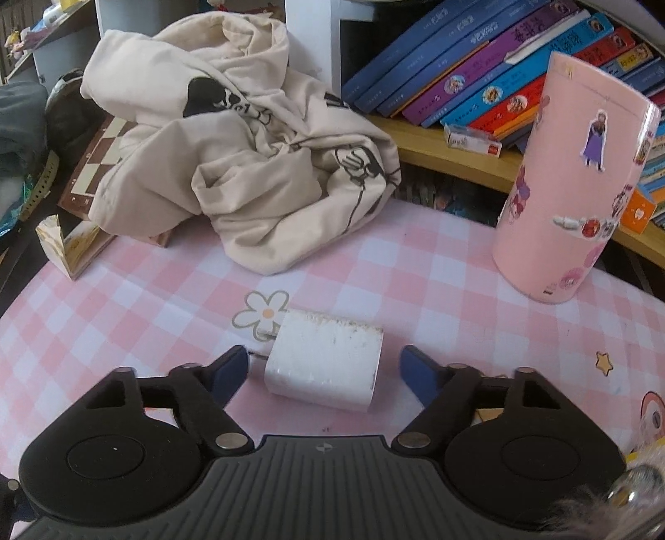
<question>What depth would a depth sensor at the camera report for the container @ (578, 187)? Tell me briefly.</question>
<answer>Close to 12.5 cm.</answer>
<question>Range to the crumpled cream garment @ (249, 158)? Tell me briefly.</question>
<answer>Approximately 19.7 cm.</answer>
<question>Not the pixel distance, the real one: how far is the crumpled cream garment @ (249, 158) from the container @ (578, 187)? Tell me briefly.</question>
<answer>Roughly 20.9 cm in a straight line.</answer>
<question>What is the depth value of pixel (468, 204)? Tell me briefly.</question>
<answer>Estimated at 26.7 cm.</answer>
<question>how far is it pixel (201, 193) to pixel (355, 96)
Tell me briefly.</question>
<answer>roughly 21.1 cm</answer>
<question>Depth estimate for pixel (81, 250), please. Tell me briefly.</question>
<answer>21.4 cm or so.</answer>
